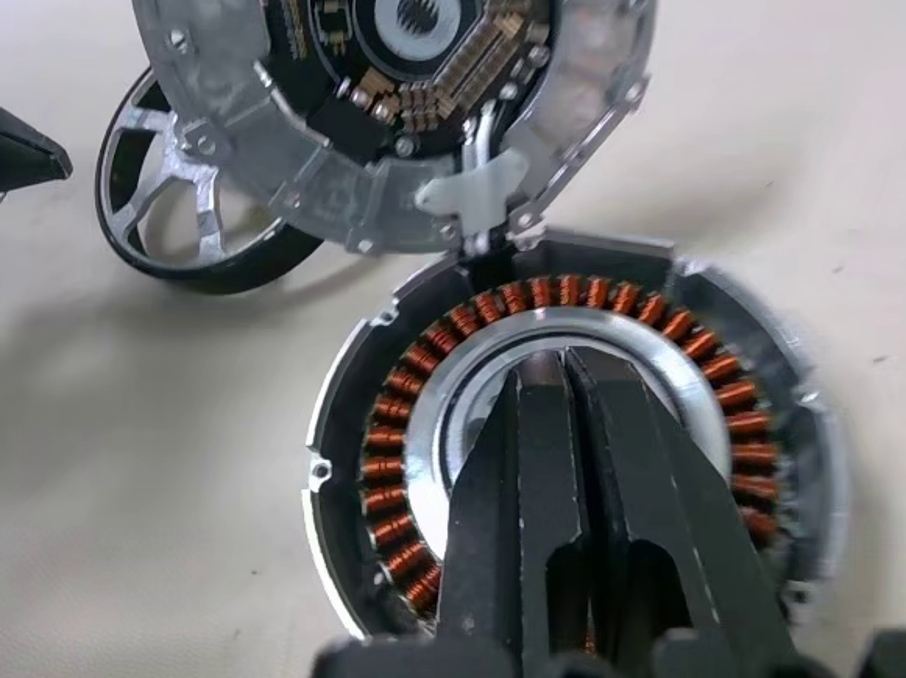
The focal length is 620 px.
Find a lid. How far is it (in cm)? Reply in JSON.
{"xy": [403, 89], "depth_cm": 11.7}
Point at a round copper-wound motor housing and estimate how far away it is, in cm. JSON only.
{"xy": [414, 382], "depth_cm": 12.8}
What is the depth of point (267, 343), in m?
0.170
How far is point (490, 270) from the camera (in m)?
0.138
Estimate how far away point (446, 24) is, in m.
0.115
